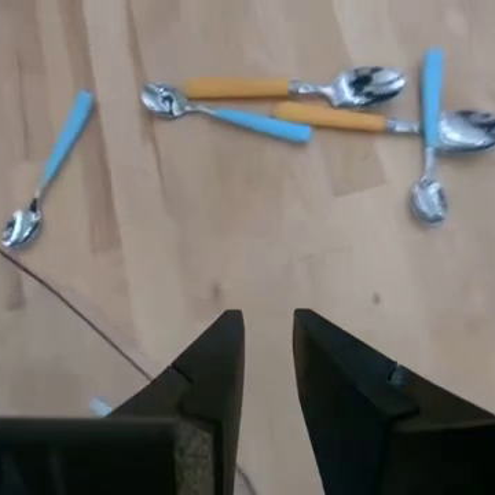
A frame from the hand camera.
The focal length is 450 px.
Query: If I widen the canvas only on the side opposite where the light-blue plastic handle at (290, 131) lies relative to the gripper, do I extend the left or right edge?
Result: left
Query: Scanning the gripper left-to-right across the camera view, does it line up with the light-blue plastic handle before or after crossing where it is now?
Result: after
